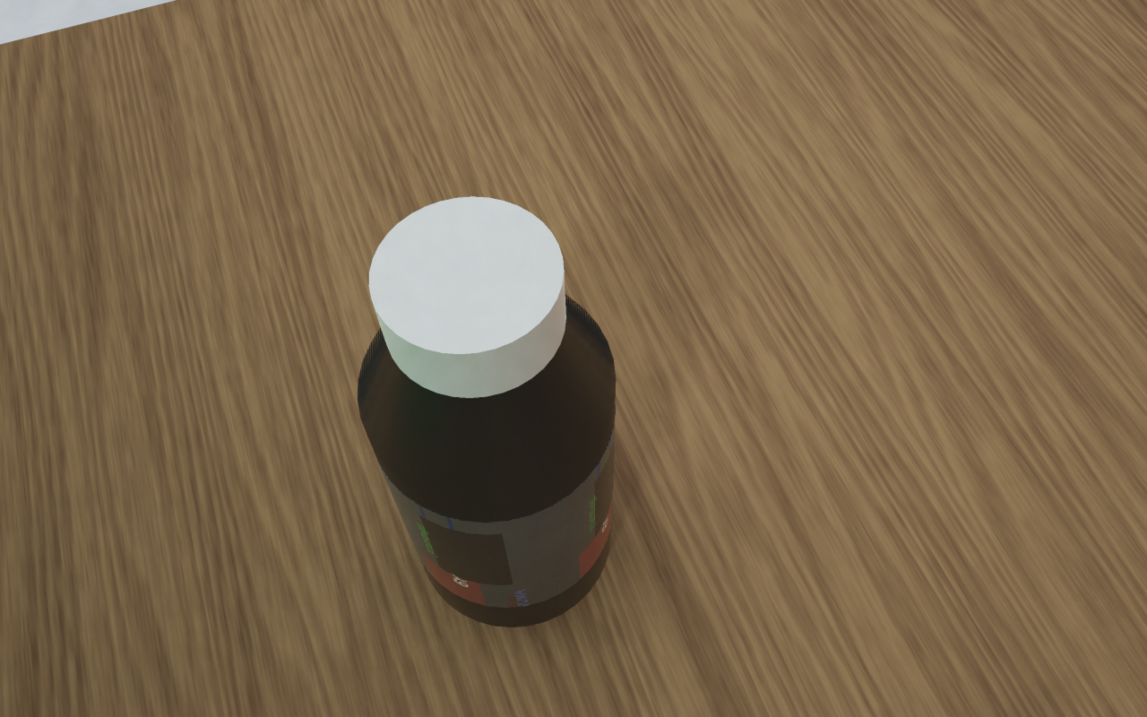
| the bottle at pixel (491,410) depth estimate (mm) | 160 |
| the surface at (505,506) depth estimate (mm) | 173 |
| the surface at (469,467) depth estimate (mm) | 166 |
